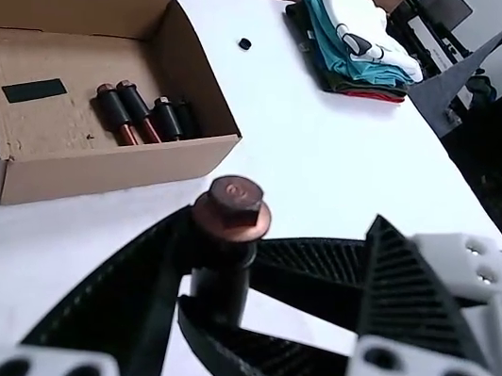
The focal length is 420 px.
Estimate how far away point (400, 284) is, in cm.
9.6
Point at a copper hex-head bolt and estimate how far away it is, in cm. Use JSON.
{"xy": [230, 212], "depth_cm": 10.4}
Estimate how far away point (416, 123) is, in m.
0.672
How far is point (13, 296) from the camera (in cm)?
28.6
